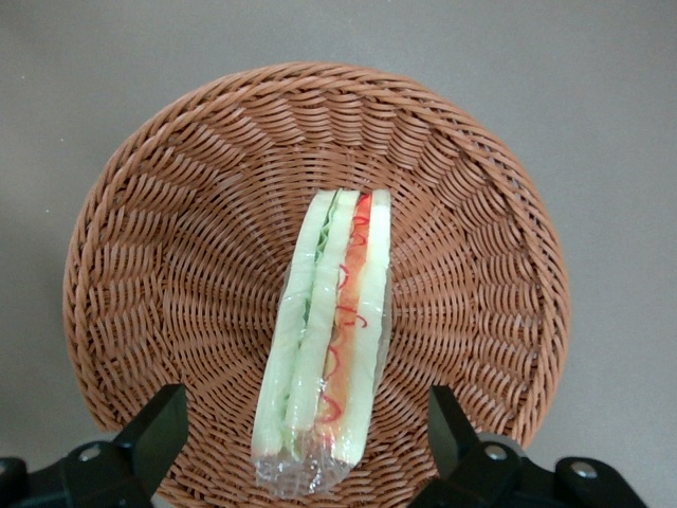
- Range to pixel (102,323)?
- 9.9 inches
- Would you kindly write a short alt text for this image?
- A wrapped sandwich-like item lies in a round woven basket, with two black gripper fingers at the bottom edge.
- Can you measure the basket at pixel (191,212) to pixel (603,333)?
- 11.8 inches
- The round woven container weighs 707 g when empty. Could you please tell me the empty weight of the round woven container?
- 707 g
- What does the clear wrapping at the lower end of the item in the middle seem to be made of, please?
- Thin transparent plastic
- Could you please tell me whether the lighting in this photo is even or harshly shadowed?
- Fairly even and soft
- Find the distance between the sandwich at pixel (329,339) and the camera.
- 7.1 inches
